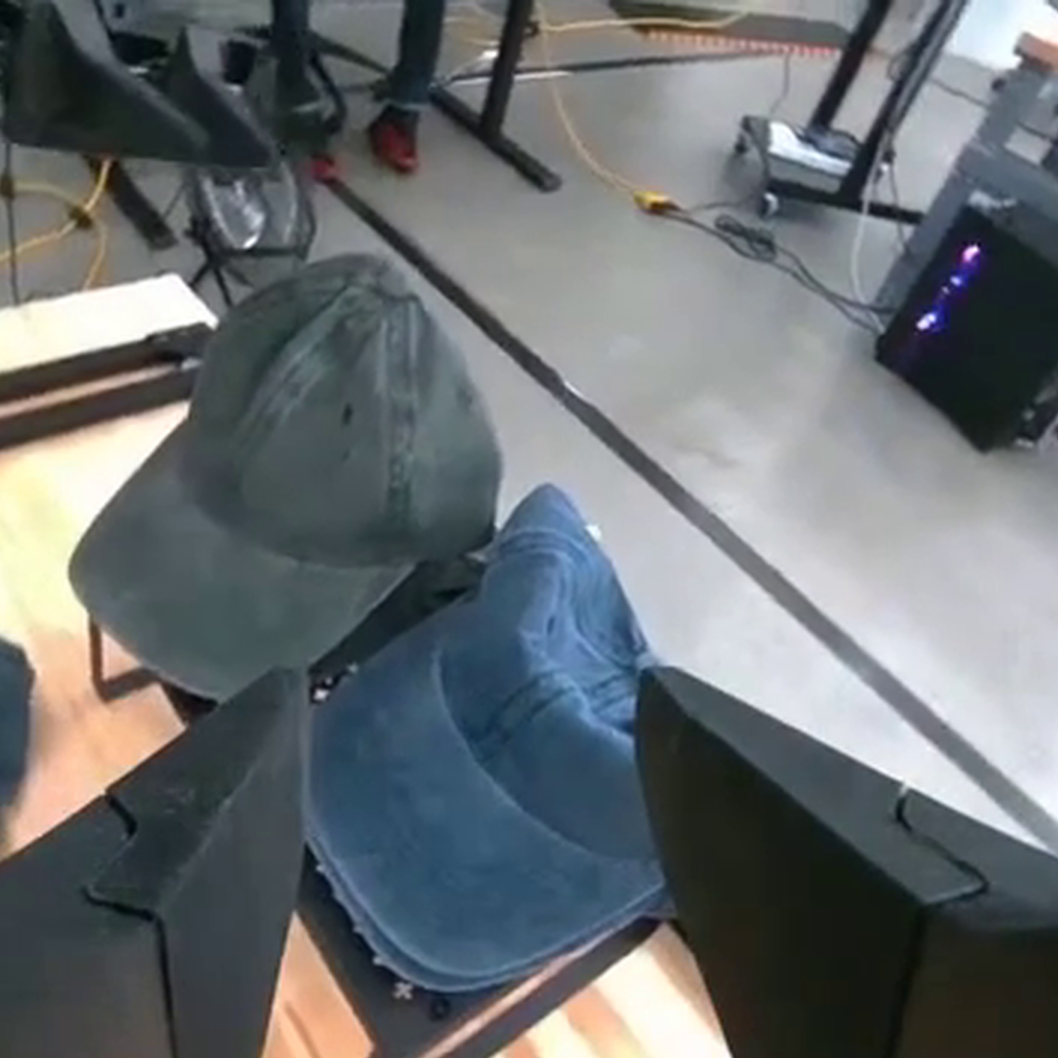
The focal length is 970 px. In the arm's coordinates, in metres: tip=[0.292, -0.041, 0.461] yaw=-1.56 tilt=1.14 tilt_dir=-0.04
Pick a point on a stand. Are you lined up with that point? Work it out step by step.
Stand: at (401, 1020)
Spot straight below the gripper: below the picture
Offset right in the picture ≈ 0.032 m
Offset up in the picture ≈ 0.075 m
Picture right, in the arm's axes = (cos(yaw), sin(yaw)) = (cos(-1.56), sin(-1.56)) = (0.011, -1.000)
Picture up, in the arm's axes = (-sin(yaw), cos(yaw)) = (1.000, 0.011)
Move = offset right × picture right + offset up × picture up = 0.032 × (0.011, -1.000) + 0.075 × (1.000, 0.011) = (0.075, -0.031) m
New position = tip + move = (0.292, -0.041) + (0.075, -0.031) = (0.367, -0.072) m
Distance to move = √(0.075² + (-0.031)²) = 0.081 m
Lined up (within 0.02 m)? 0.081 ≥ 0.02, so no
